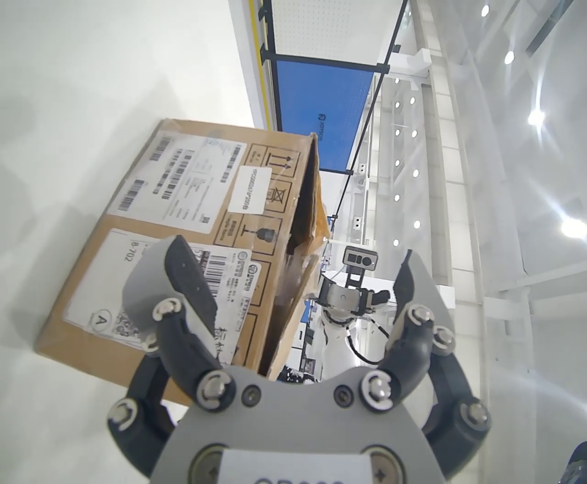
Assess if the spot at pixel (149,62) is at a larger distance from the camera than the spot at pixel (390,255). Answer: no
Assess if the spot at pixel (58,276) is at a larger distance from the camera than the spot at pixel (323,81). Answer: no
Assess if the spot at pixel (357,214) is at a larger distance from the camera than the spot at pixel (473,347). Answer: yes
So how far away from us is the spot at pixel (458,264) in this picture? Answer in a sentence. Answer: From the lens, the spot at pixel (458,264) is about 19.6 feet away.
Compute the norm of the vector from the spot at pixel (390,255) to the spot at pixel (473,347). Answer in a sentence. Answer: The actual distance between the spot at pixel (390,255) and the spot at pixel (473,347) is close to 11.2 feet.
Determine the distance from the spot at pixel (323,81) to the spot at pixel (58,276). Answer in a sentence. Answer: Measured point to point, the spot at pixel (323,81) and the spot at pixel (58,276) are 8.4 feet apart.
